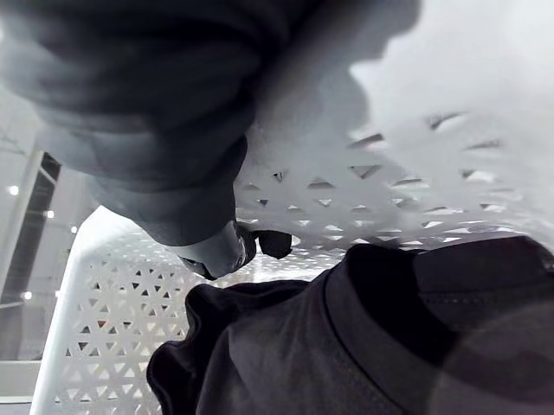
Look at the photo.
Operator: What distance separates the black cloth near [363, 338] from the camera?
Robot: 8.5 cm
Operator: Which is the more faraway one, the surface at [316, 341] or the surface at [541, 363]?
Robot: the surface at [316, 341]
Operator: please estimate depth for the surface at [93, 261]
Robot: 20.3 cm
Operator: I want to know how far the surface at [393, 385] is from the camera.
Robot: 7.5 cm
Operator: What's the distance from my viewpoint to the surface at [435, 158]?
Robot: 6.5 cm
